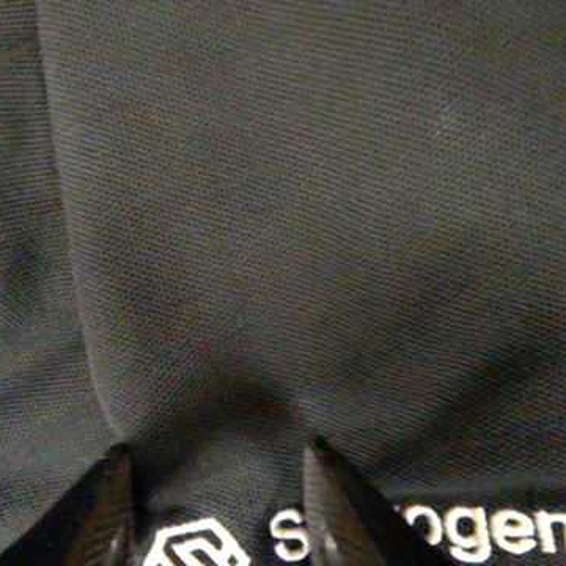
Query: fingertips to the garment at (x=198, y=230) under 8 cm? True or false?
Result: true
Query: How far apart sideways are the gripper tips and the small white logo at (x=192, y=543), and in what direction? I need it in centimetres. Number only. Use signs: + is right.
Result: -0.7
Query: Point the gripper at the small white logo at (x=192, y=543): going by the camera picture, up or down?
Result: down
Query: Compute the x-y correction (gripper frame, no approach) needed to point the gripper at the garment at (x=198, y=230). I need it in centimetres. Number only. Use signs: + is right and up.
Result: (-0.5, 4.3)
